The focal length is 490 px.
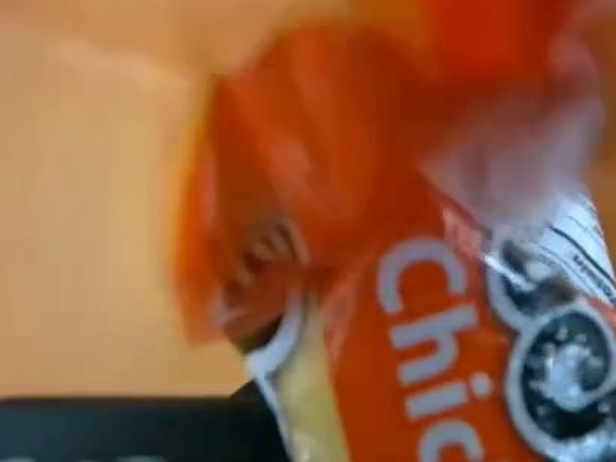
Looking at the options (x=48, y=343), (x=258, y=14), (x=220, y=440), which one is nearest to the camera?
(x=220, y=440)

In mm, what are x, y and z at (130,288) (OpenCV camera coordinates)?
(-53, 17, 155)

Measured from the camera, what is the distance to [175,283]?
151mm

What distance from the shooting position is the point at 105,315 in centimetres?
15.8

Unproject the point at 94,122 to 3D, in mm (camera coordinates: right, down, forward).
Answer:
(-61, -32, 150)

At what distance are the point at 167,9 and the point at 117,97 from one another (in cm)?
2.9

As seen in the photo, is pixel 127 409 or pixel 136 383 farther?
pixel 136 383

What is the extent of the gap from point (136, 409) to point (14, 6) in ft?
0.499

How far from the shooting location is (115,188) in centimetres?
15.0

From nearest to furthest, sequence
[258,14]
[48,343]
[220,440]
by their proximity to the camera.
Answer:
[220,440] → [258,14] → [48,343]

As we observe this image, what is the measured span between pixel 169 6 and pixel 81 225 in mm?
69

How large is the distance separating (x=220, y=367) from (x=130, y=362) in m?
0.027

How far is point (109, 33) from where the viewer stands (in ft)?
0.482

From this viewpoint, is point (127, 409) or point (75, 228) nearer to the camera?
point (127, 409)

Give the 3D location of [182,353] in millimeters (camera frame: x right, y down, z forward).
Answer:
(-38, 38, 156)

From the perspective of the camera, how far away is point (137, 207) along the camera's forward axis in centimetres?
14.9

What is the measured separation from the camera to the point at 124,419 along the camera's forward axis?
3.9 centimetres

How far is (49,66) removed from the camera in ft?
0.496

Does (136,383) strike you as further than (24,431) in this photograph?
Yes

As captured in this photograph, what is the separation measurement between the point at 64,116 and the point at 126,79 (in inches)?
0.83

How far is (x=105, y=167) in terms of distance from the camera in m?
0.150

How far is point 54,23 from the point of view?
5.86 inches

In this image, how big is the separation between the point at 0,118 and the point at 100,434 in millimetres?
143
